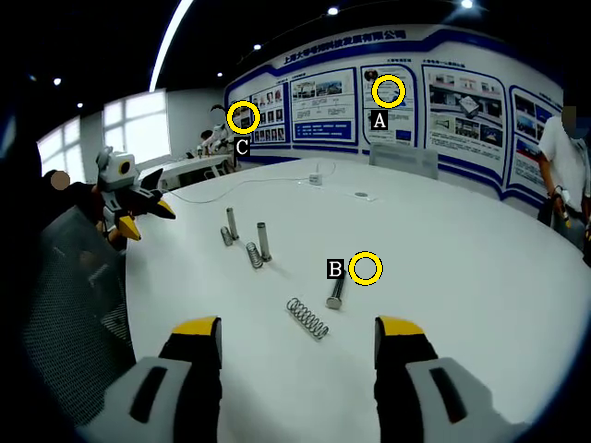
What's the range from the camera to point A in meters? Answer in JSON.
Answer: {"result_m": 1.62}
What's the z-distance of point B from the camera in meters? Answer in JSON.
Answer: {"result_m": 0.26}
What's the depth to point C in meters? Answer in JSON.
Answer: {"result_m": 3.72}
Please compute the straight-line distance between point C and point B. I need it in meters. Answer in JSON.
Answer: {"result_m": 4.49}
